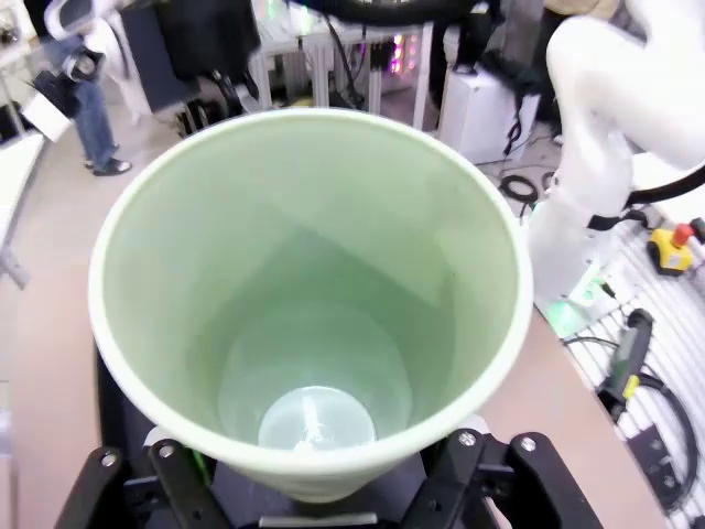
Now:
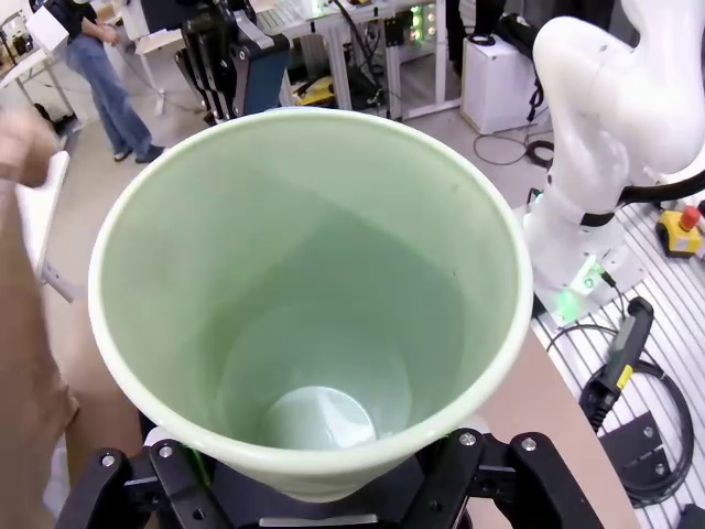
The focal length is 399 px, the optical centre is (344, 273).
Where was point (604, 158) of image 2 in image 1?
[613, 158]
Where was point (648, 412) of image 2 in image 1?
[653, 425]
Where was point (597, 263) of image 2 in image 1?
[597, 274]
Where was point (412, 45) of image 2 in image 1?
[392, 77]
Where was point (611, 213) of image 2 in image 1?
[617, 218]
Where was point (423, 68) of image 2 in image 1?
[400, 101]
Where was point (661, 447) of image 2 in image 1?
[667, 460]
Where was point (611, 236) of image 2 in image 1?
[610, 247]
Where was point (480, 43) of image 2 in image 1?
[463, 74]
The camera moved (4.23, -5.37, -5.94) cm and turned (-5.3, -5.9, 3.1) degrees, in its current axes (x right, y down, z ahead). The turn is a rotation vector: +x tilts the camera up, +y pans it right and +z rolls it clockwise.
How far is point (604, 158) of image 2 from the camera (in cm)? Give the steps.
In image 1: (613, 158)
Lens distortion: too large to triangulate
Estimated depth ~ 41.6 cm
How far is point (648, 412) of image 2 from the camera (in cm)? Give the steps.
In image 1: (653, 425)
Lens distortion: too large to triangulate
Estimated depth ~ 44.9 cm
